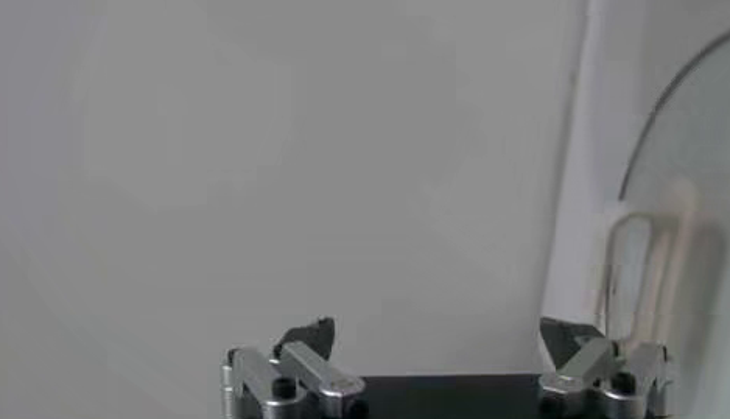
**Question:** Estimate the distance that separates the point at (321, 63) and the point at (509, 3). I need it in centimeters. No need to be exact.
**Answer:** Around 23 centimeters, point to point.

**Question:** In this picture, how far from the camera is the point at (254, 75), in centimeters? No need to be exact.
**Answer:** About 64 centimeters from the camera.

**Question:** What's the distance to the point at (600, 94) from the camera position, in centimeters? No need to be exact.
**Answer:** 49 centimeters, roughly.

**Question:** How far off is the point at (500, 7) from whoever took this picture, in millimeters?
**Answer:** It's about 582 millimeters away.

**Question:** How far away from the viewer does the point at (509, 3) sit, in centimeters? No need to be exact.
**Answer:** Approximately 58 centimeters.

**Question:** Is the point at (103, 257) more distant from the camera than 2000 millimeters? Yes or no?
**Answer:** No

